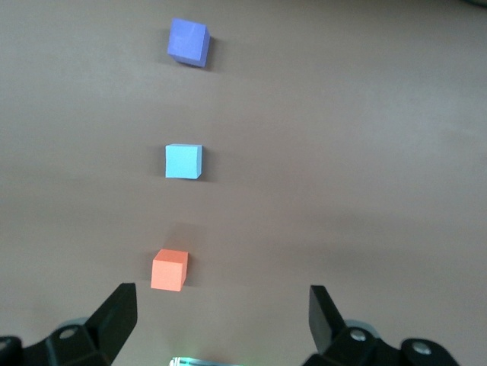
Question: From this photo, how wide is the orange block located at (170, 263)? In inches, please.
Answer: 2.7 in.

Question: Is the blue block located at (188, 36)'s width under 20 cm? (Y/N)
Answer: Y.

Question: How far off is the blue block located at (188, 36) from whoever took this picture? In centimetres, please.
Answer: 51.3 cm.

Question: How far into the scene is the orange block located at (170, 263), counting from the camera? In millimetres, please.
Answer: 594 mm.

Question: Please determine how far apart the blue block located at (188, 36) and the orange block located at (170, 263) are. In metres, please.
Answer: 0.430 m.

